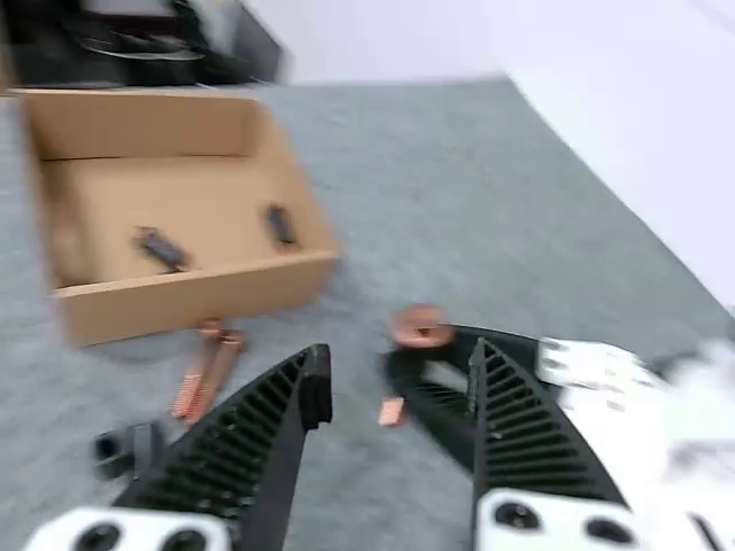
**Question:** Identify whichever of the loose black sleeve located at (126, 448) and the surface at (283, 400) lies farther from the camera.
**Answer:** The loose black sleeve located at (126, 448).

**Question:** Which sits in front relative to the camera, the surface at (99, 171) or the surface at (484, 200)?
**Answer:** The surface at (99, 171).

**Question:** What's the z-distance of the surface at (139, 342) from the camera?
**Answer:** 366 millimetres.

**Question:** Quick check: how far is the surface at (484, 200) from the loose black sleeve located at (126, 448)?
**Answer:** 409 millimetres.

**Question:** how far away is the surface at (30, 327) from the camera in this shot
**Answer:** 354 millimetres.

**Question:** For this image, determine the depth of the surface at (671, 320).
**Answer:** 506 millimetres.

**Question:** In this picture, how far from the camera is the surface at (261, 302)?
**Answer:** 391 millimetres.

